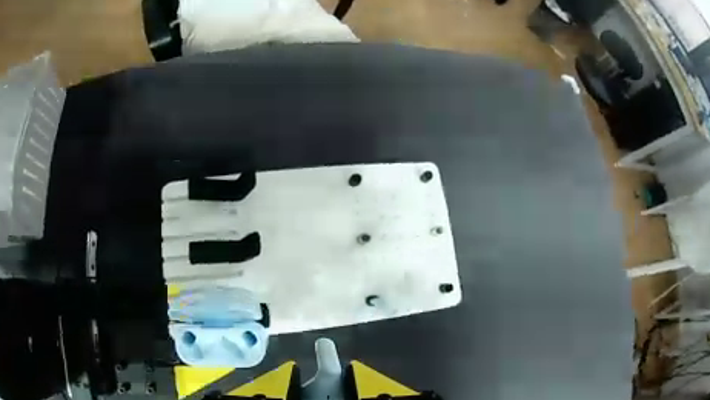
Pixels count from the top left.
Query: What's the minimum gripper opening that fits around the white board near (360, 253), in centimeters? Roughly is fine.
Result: 16 cm.
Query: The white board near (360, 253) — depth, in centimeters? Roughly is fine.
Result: 32 cm.
